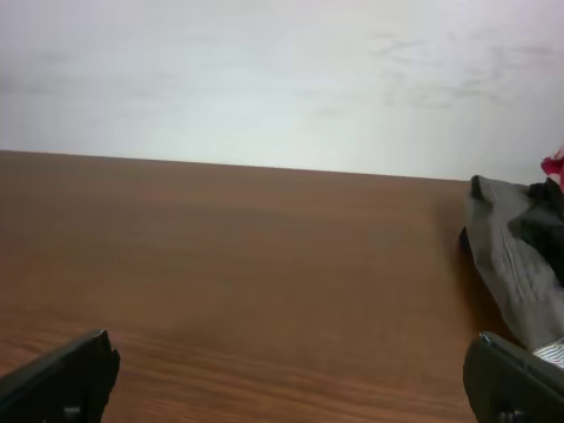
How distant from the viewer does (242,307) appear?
13.94 inches

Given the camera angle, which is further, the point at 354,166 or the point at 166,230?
the point at 354,166

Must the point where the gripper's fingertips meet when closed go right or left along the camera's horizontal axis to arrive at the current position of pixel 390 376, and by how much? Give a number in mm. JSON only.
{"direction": "right", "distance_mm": 80}

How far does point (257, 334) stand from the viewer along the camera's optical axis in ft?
1.069

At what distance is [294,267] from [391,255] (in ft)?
0.360

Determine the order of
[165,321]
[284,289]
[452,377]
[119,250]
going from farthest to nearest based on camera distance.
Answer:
[119,250] → [284,289] → [165,321] → [452,377]

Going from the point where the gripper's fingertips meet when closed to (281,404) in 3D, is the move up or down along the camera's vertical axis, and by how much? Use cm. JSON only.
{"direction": "down", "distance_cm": 10.1}

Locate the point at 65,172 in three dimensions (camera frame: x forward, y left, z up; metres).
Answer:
(0.647, 0.366, 0.067)

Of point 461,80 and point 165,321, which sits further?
point 461,80

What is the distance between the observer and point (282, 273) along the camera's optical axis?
0.397 metres

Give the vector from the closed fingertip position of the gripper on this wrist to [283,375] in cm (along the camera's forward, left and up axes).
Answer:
(19.4, 0.0, -9.0)

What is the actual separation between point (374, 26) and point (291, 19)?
0.375 ft

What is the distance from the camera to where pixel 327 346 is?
0.312 metres

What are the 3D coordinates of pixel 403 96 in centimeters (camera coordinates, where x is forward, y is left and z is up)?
(54.9, -17.7, 16.7)

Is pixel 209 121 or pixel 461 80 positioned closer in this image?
pixel 461 80

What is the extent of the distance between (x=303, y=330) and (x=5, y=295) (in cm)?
29.4

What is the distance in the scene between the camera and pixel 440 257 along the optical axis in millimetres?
414

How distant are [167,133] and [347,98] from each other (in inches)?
12.26

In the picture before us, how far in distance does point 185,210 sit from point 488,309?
376 millimetres

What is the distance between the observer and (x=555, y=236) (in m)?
0.303

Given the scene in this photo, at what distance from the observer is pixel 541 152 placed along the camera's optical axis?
0.545 m

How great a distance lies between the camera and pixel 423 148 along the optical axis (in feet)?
1.900

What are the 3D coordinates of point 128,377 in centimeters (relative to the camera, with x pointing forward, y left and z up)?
(29.0, 11.6, -12.6)

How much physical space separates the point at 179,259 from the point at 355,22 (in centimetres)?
38.8

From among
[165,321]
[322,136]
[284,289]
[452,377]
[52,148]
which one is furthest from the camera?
[52,148]

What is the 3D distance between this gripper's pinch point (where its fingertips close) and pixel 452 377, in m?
0.244

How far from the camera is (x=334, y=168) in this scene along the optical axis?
2.057 feet
